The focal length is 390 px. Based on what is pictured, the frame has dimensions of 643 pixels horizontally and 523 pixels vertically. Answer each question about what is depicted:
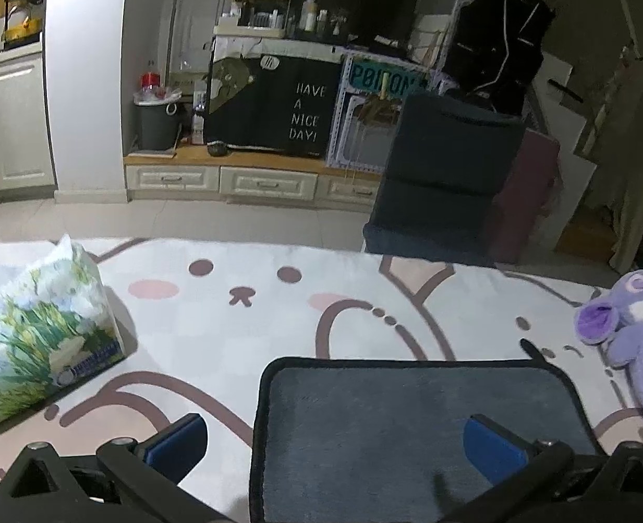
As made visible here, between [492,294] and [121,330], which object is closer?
[121,330]

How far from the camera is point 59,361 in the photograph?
217mm

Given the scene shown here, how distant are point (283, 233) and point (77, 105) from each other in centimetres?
123.8

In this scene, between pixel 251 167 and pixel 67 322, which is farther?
pixel 251 167

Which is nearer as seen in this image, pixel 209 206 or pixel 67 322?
pixel 67 322

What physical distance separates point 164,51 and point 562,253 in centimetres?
275.1

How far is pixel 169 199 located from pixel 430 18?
1.620 metres

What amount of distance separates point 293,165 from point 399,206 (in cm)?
92.7

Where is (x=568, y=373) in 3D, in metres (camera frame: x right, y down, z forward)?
(0.259, 0.108, 0.337)

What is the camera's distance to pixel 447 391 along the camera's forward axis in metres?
0.286

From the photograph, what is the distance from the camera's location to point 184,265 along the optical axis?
37.1 cm

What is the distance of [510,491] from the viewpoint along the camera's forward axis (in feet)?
0.207

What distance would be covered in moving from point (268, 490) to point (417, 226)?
1.024 metres

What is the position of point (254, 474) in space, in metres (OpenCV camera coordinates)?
(-0.041, 0.125, 0.205)

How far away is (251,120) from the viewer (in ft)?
5.910

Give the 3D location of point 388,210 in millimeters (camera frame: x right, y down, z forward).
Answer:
(189, -147, 1096)

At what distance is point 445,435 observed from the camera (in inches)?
9.91

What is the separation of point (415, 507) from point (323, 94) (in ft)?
5.926

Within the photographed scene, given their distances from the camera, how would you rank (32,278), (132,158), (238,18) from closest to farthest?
(32,278)
(238,18)
(132,158)

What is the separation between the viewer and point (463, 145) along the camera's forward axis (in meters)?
0.982

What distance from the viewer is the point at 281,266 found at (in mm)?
390

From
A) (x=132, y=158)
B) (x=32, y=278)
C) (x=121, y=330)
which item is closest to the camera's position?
(x=32, y=278)

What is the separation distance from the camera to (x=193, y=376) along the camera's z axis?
271 mm
